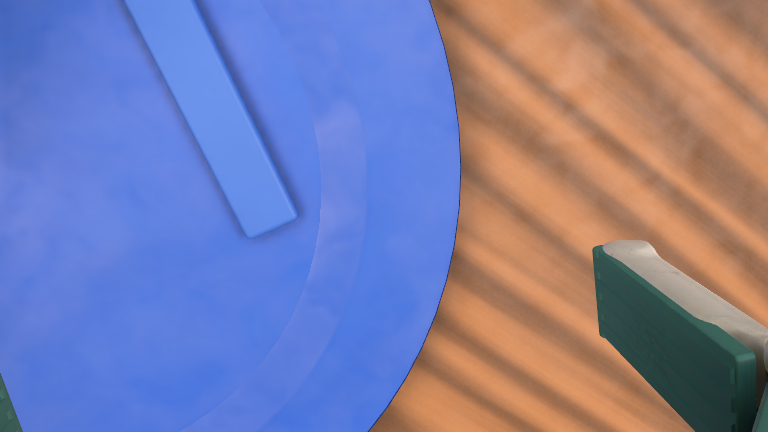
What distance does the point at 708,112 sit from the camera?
1.396ft

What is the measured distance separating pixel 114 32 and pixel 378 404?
10.72 inches

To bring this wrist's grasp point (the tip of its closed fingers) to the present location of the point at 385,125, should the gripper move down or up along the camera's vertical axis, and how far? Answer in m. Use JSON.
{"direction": "up", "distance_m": 0.084}

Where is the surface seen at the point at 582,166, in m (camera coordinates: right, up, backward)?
(0.124, 0.031, -0.427)

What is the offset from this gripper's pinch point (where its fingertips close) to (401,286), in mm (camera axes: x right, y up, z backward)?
(29, -11, -251)

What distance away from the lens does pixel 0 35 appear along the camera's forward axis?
0.367 m

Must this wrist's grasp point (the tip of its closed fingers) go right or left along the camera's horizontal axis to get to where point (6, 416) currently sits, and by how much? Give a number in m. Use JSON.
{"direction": "left", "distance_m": 0.071}

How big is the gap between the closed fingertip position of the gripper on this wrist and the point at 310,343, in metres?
0.267

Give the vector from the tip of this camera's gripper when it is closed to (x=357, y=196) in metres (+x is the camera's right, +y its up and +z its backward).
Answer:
(0.002, 0.044, -0.236)

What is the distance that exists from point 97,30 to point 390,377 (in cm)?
26.7

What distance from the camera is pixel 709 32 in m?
0.411

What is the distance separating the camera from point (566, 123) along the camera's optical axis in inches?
16.46

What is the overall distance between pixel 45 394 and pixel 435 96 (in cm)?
30.4

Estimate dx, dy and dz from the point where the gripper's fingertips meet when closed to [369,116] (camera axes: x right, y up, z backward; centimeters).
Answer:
(1.0, 8.9, -22.1)

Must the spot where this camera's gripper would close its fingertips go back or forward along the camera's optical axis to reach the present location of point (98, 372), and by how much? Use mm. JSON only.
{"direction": "forward", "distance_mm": 260}

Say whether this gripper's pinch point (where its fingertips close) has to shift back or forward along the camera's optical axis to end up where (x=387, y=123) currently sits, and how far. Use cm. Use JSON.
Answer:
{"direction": "forward", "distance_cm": 22.2}

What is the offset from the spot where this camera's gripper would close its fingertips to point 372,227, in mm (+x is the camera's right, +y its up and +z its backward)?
(11, 25, -240)

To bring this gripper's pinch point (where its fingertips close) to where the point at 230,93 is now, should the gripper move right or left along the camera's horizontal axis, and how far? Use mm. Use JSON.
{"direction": "left", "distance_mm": 67}

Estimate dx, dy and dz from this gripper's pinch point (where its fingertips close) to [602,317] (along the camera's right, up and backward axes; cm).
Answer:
(7.2, 0.7, -0.1)

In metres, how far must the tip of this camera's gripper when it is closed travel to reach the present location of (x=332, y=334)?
0.262
